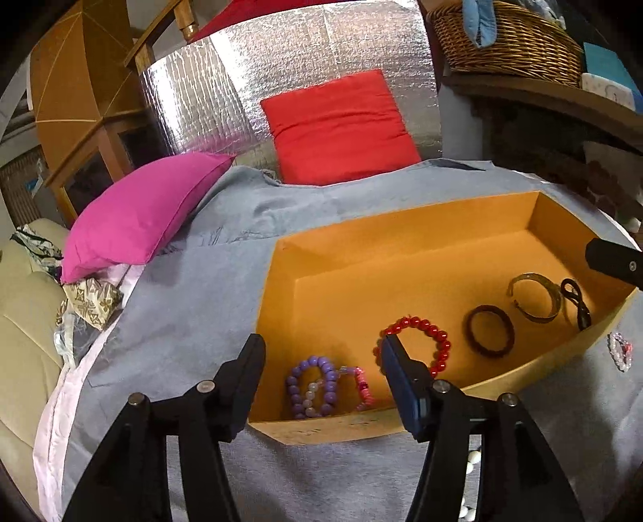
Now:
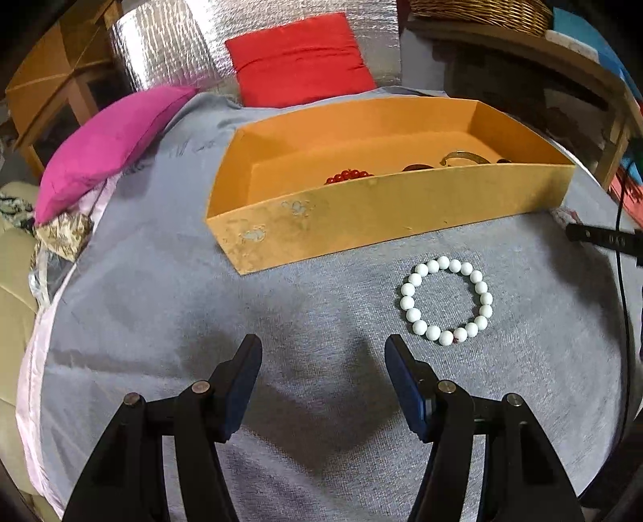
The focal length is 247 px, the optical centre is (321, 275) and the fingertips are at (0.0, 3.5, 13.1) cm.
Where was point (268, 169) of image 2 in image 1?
[315, 292]
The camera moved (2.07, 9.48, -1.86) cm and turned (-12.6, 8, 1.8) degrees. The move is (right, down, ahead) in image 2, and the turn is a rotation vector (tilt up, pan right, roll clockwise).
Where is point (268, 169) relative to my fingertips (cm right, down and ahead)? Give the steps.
In image 1: (315, 292)
Lens distortion: too large to triangulate
Depth by eye ~ 29.2 cm
Right of the camera ~ -6.8 cm
Down from the camera ~ -13.7 cm
Offset = (right, down, depth) - fingertips = (-6.8, -13.7, 29.2) - (0.0, 3.5, 13.1) = (-6.8, -17.2, 16.1) cm
Between the fingers? no
